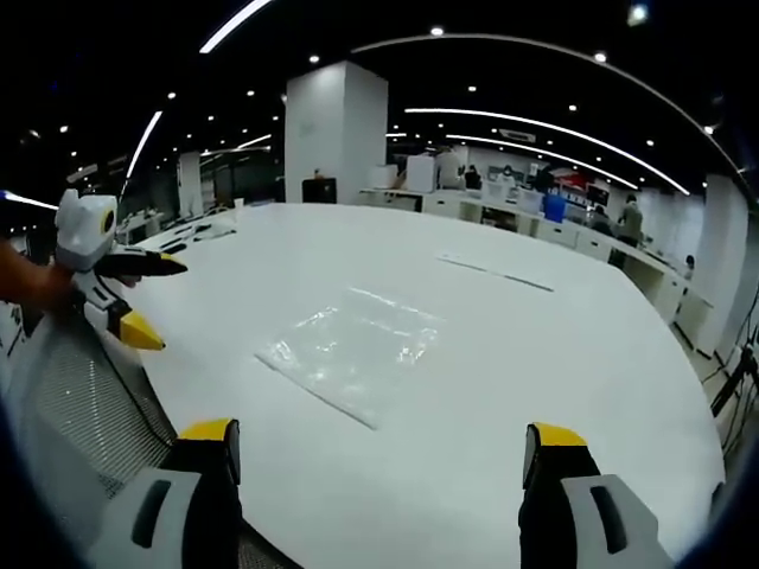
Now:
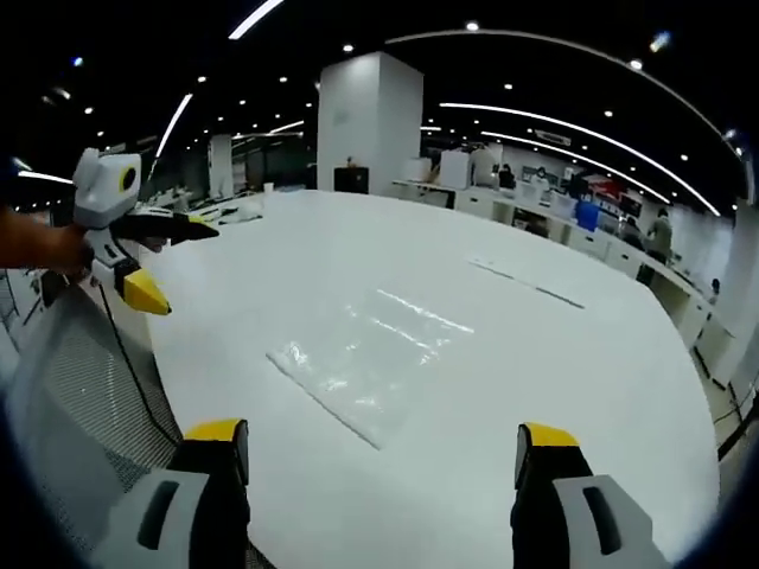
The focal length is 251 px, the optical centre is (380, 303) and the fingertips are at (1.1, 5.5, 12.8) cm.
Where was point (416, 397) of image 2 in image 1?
[404, 382]
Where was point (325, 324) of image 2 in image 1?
[306, 322]
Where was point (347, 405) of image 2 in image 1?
[338, 393]
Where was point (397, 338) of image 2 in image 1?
[379, 331]
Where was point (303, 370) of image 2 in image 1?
[291, 366]
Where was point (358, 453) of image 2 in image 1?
[353, 436]
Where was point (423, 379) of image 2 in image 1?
[409, 369]
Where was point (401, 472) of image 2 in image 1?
[398, 450]
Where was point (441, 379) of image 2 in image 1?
[426, 366]
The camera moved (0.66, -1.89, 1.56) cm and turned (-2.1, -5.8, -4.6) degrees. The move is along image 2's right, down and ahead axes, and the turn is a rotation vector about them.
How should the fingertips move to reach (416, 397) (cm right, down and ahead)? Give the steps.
In image 1: (404, 382)
Lens distortion: too large to triangulate
Depth by eye: about 23.3 cm
Right of the camera: about 3.6 cm
Down from the camera: about 9.3 cm
Offset = (right, down, depth) - fingertips = (3.6, 9.3, 23.3) - (1.1, 5.5, 12.8) = (2.5, 3.8, 10.5) cm
Between the fingers? no
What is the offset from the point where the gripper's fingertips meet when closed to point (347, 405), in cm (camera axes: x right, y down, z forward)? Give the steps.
In image 1: (338, 393)
Lens distortion: too large to triangulate
Depth by eye: about 22.0 cm
Right of the camera: about -3.1 cm
Down from the camera: about 9.6 cm
Offset = (right, down, depth) - fingertips = (-3.1, 9.6, 22.0) - (1.1, 5.5, 12.8) = (-4.2, 4.1, 9.2) cm
Between the fingers? no
